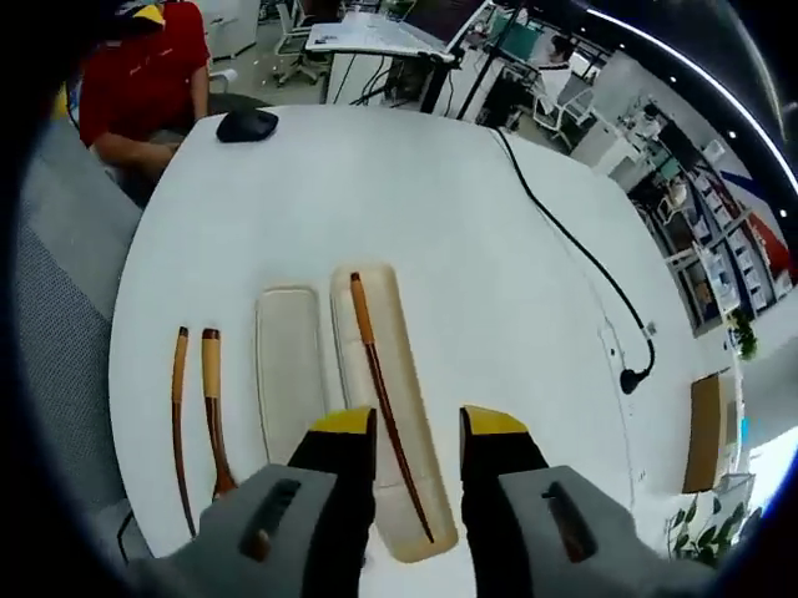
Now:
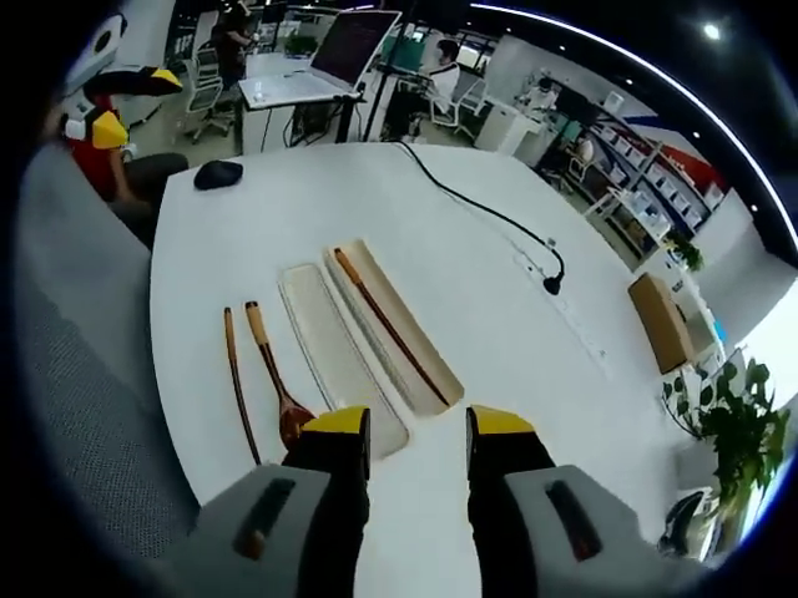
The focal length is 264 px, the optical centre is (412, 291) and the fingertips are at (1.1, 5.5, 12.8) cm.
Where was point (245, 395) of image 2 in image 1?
[185, 457]
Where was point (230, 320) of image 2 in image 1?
[183, 347]
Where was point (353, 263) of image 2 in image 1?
[370, 304]
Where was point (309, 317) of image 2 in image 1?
[281, 376]
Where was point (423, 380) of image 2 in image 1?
[410, 498]
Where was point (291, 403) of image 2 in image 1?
[231, 488]
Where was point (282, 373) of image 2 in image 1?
[227, 445]
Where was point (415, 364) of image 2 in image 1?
[406, 474]
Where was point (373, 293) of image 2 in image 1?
[383, 360]
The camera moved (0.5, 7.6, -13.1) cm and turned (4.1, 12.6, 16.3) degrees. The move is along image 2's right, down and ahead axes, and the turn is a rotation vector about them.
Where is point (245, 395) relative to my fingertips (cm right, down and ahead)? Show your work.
Same point in image 1: (185, 457)
Lens distortion: too large to triangulate
Depth by eye ≈ 20.1 cm
Right of the camera ≈ -16.0 cm
Down from the camera ≈ 10.0 cm
From the fingertips = (right, down, depth) - fingertips = (-16.0, 10.0, 20.1) - (1.1, 5.5, 12.8) = (-17.1, 4.5, 7.3) cm
Is that point where the fingertips would close? no
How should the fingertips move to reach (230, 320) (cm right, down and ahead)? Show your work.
Same point in image 1: (183, 347)
Lens distortion: too large to triangulate
Depth by eye ≈ 23.4 cm
Right of the camera ≈ -19.8 cm
Down from the camera ≈ 3.2 cm
From the fingertips = (right, down, depth) - fingertips = (-19.8, 3.2, 23.4) - (1.1, 5.5, 12.8) = (-20.9, -2.3, 10.6) cm
Is that point where the fingertips would close? no
